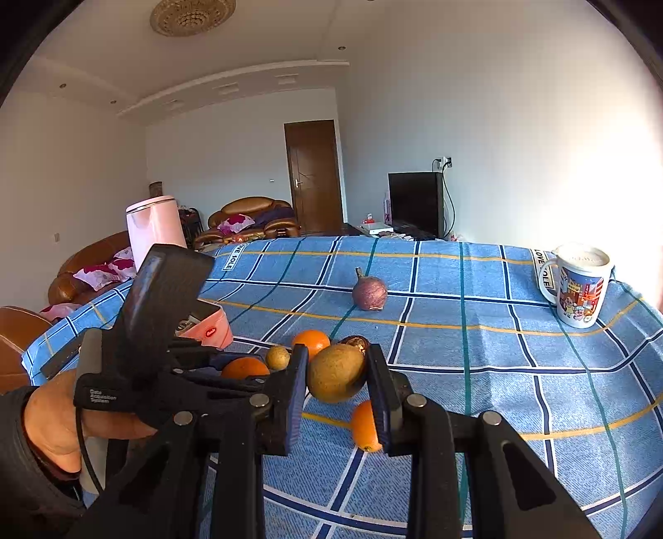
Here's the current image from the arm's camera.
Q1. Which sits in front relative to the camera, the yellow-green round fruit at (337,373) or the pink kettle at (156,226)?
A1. yellow-green round fruit

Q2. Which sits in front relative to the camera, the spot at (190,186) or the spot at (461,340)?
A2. spot at (461,340)

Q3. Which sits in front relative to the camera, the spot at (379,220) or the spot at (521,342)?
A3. spot at (521,342)

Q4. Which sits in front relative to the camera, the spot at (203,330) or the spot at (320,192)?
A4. spot at (203,330)

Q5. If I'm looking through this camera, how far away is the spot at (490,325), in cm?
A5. 27.0

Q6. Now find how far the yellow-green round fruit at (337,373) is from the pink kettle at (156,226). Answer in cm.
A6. 49.2

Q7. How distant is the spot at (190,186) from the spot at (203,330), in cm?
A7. 452.9

